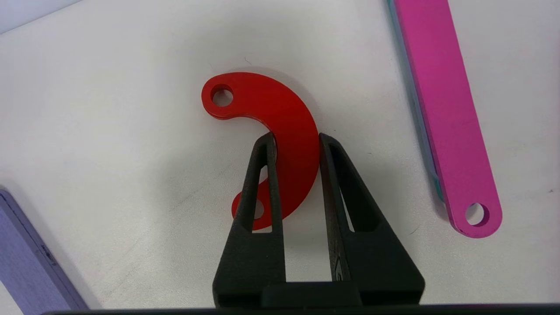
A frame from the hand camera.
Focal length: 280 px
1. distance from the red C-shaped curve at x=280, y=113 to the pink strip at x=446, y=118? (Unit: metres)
0.069 m
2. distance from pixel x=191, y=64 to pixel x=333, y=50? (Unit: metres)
0.063 m
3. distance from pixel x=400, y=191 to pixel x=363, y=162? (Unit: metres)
0.020 m
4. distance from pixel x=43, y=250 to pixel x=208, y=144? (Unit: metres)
0.087 m
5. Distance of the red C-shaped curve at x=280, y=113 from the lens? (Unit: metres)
0.120 m
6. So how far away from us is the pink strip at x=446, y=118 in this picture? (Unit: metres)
0.117 m
